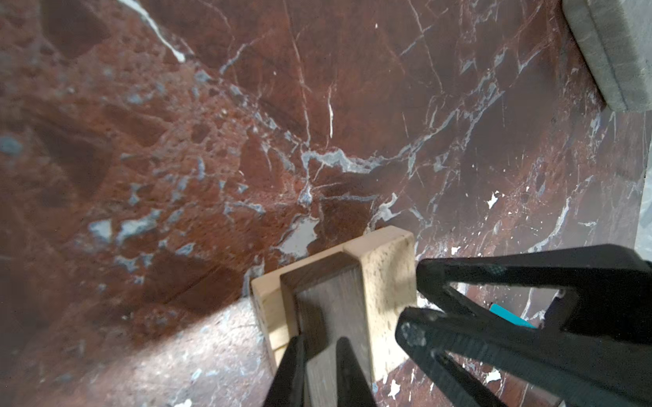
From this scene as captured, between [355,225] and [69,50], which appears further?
[355,225]

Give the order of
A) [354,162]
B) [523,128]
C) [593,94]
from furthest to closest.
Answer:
[593,94] > [523,128] > [354,162]

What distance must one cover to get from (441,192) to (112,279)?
0.168 m

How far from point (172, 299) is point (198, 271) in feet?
0.042

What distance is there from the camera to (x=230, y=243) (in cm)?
10.7

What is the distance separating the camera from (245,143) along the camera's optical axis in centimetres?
10.4

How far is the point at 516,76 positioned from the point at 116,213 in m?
0.248

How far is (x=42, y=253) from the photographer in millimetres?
79

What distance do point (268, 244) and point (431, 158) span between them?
10.6cm

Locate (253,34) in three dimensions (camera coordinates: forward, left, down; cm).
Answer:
(9.9, 2.7, -6.0)

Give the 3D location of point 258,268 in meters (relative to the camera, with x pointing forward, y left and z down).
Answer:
(0.114, 0.029, 0.026)

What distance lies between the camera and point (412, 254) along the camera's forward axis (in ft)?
0.387

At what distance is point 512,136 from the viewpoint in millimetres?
200

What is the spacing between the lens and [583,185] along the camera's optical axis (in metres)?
0.285

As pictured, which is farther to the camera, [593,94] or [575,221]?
[575,221]

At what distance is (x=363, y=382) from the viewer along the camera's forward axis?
0.072 meters

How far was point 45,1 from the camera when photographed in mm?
72

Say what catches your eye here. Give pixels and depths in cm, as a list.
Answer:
- dark bar (328, 294): 9.8 cm
